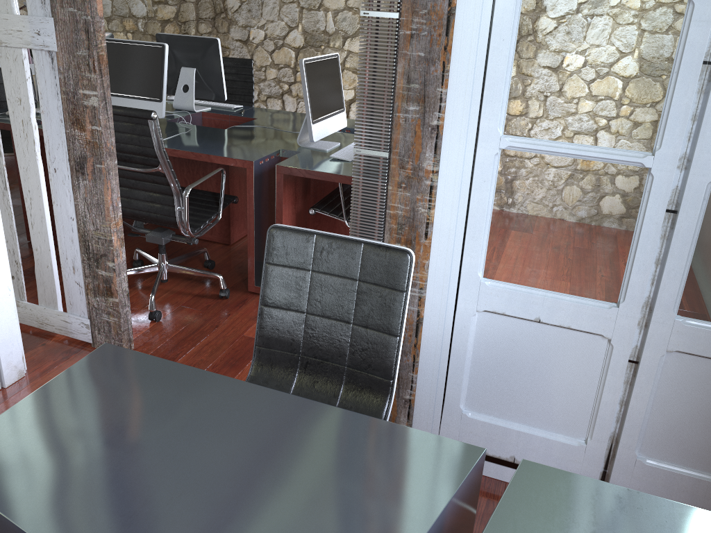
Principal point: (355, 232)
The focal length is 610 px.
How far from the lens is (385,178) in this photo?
190 cm

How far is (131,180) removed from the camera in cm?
293

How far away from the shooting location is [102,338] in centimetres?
270

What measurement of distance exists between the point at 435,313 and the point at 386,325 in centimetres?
39

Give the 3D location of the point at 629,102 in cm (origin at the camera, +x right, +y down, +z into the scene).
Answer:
(72, -34, 161)

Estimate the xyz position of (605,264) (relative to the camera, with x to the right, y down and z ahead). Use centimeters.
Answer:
(72, 9, 177)

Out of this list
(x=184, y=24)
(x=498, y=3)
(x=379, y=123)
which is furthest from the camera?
(x=184, y=24)

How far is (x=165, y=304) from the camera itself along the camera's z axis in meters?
3.15

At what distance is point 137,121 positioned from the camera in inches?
106

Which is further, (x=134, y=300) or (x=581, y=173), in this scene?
(x=134, y=300)

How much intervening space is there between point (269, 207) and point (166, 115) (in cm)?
119

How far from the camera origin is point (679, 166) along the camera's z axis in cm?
162

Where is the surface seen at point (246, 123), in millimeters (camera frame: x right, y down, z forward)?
(-689, -687, 3876)

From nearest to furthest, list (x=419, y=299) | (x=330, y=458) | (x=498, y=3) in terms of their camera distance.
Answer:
(x=330, y=458), (x=498, y=3), (x=419, y=299)

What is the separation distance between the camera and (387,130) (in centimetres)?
183

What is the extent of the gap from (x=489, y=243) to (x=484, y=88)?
1.52ft

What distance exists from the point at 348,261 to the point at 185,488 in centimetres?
72

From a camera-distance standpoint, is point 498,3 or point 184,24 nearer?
point 498,3

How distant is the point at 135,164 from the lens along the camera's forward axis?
2841mm

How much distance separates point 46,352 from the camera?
2.69 m

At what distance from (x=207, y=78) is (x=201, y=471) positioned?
3336 mm

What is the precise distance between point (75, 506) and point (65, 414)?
0.28 metres

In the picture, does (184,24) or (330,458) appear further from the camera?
(184,24)
